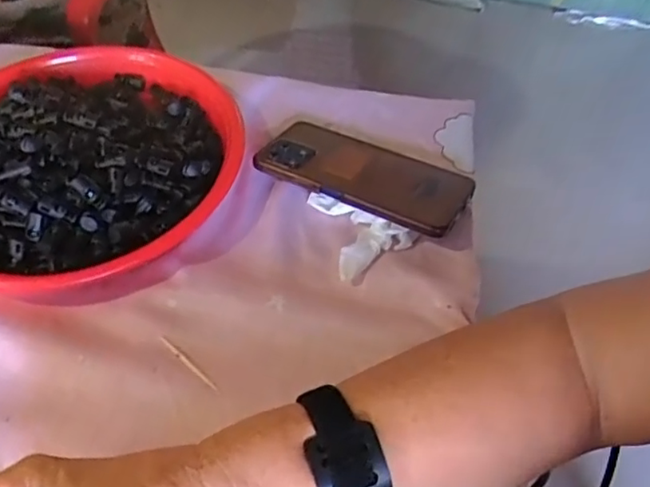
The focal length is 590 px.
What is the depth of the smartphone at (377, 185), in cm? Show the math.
Opposite edges: (262, 147), (461, 213)
True span across the line of sight ~ 16.5 cm
Apparent span = sqrt((461 - 262)**2 + (213 - 147)**2) = 210 px
Depth = focal length * true span / apparent span = 590 * 16.5 / 210 = 46.4 cm
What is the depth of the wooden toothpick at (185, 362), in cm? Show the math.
Opposite edges: (160, 336), (216, 389)
True span across the line of sight ~ 4.9 cm
Apparent span = sqrt((216 - 160)**2 + (389 - 336)**2) = 77 px
Depth = focal length * true span / apparent span = 590 * 4.9 / 77 = 37.5 cm
